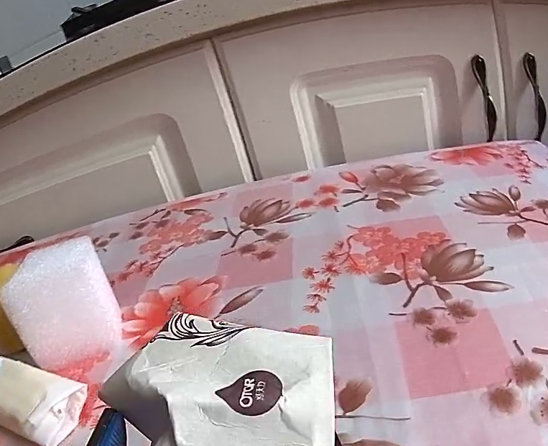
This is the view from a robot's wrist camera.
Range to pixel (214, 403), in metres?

I'd estimate 0.091 metres.

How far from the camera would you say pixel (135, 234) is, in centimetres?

42.1 centimetres, roughly.

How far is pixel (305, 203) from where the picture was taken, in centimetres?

39.0 centimetres from the camera.

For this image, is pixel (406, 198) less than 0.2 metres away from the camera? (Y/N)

N

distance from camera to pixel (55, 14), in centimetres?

The depth is 90.0 centimetres.

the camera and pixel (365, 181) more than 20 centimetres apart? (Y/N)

Y

